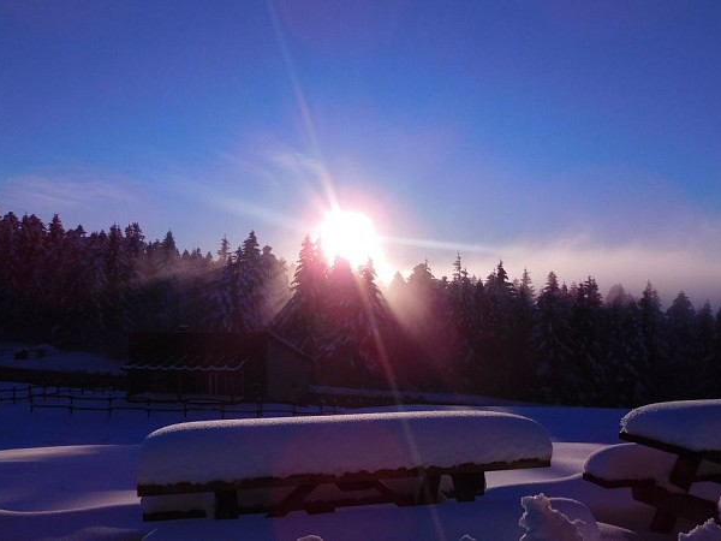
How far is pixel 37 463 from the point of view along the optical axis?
14014 millimetres

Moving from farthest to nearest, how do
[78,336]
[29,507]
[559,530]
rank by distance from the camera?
1. [78,336]
2. [29,507]
3. [559,530]

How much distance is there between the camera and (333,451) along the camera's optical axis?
5.94m

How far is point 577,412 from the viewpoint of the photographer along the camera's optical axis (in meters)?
30.3

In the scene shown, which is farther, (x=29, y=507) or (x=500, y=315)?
(x=500, y=315)

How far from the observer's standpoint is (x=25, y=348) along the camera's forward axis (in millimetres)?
70476

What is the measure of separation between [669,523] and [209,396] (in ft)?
103

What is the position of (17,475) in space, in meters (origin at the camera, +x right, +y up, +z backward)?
(-7.48, -4.47, -12.58)

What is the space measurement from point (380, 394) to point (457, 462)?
46120mm

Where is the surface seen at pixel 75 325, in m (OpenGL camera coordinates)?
(-34.08, -6.55, -68.99)

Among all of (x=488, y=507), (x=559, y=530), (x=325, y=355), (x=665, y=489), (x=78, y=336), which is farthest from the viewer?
(x=78, y=336)

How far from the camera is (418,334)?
64.0 meters

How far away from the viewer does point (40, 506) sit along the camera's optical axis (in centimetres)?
959

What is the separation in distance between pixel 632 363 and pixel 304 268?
33623mm

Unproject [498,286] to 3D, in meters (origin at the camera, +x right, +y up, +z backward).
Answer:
(16.70, -1.99, -70.22)

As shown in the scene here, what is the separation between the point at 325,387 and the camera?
178 ft

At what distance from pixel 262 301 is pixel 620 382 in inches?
1465

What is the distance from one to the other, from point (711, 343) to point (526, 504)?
6406 cm

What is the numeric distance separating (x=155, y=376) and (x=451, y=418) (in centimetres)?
3471

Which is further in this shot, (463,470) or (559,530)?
(463,470)

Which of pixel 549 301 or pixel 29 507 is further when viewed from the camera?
pixel 549 301

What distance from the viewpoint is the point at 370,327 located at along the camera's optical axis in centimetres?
5681

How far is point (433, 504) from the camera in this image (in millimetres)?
6407
